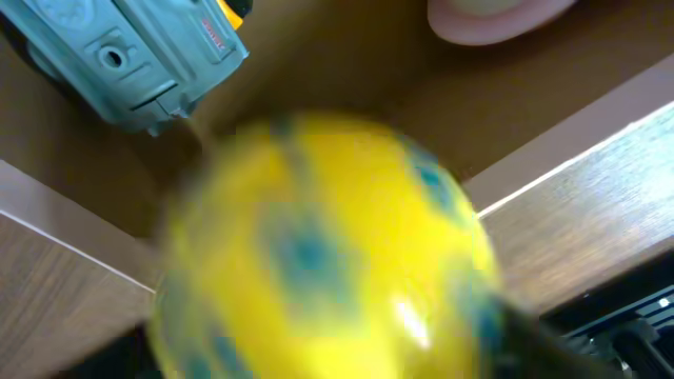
* **measured depth of pixel column 178, row 63:** 101 millimetres
* **pixel column 166, row 21 compared to pixel column 628, row 206, nearer:** pixel column 166, row 21
* **which nearer pixel column 572, row 127 vs pixel column 492, row 119:** pixel column 572, row 127
* **depth of pixel column 626, row 77:** 89 millimetres
* **viewer distance to pixel column 92, row 203:** 102 millimetres
* **est. distance pixel column 178, row 63 to pixel column 626, row 77:** 124 millimetres
